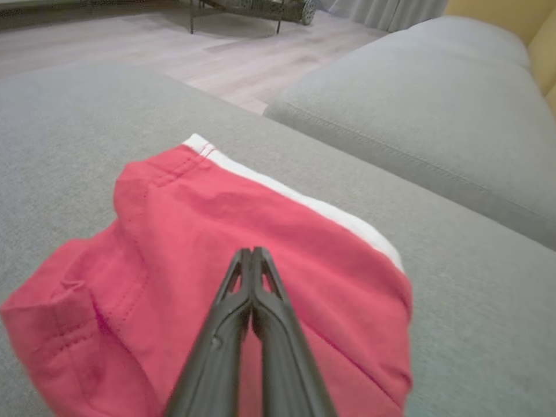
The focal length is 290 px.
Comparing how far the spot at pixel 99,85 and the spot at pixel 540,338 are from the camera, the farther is the spot at pixel 99,85.
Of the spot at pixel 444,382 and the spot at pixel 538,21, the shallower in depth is the spot at pixel 444,382.
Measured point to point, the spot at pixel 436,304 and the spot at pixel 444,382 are 5.2 centimeters apart.
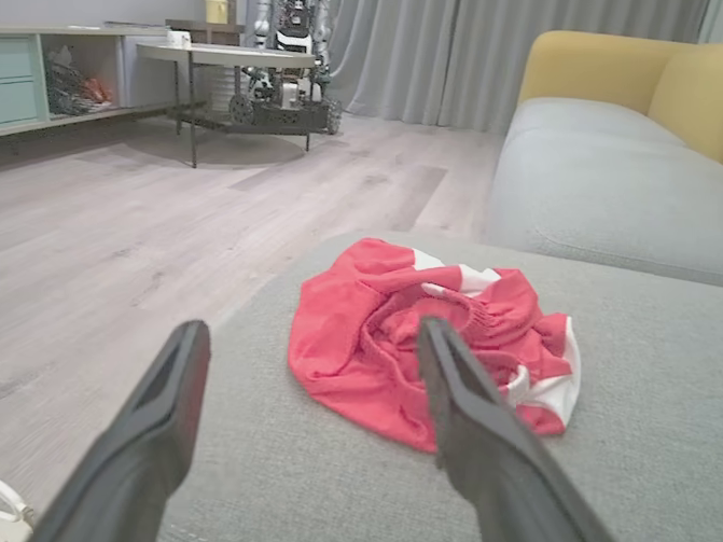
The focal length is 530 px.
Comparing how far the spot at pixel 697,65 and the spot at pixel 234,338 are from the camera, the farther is the spot at pixel 697,65.
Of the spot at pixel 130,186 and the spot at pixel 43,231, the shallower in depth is the spot at pixel 43,231.
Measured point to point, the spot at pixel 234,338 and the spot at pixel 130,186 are 171.7 centimeters apart.
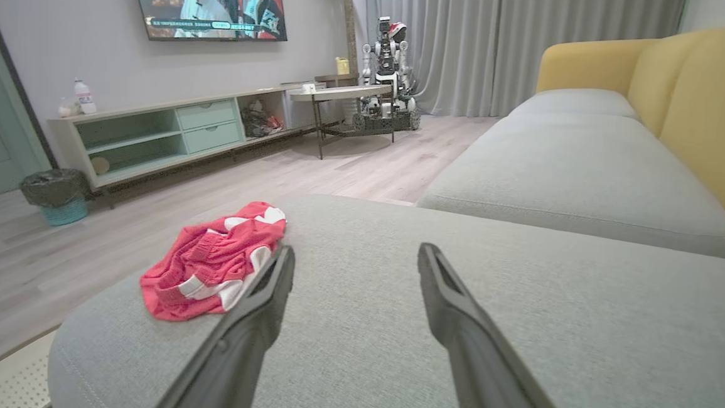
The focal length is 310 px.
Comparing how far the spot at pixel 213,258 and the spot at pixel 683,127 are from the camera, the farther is the spot at pixel 683,127.
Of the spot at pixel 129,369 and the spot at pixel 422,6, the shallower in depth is the spot at pixel 129,369.
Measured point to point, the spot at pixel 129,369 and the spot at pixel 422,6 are 433.5 centimeters apart.
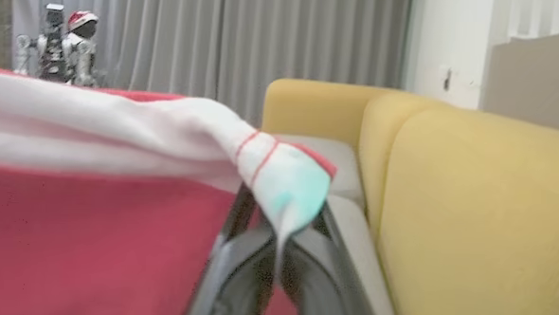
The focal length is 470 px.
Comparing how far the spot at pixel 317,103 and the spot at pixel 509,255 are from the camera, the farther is the spot at pixel 317,103.
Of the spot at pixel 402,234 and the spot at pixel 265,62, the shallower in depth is the spot at pixel 402,234.
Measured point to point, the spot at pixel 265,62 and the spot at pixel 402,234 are 283.4 centimeters apart.
